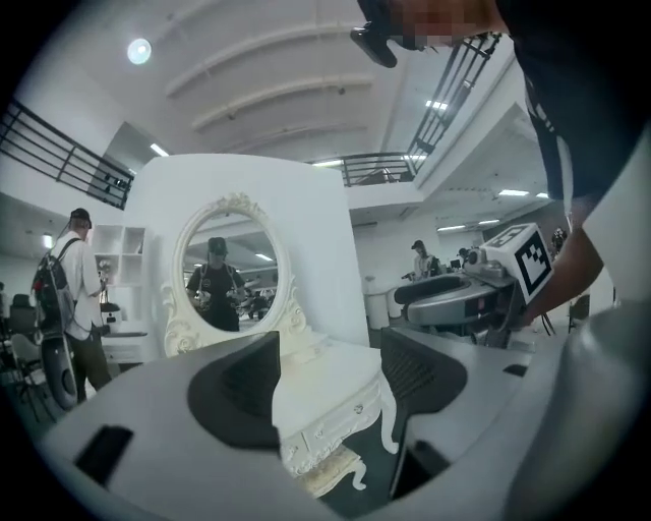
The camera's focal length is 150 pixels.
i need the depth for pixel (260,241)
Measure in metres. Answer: 0.784m
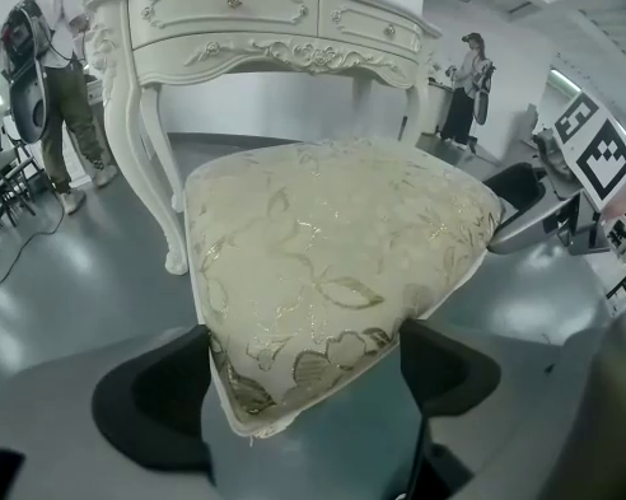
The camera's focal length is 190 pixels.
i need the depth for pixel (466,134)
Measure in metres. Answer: 2.101m
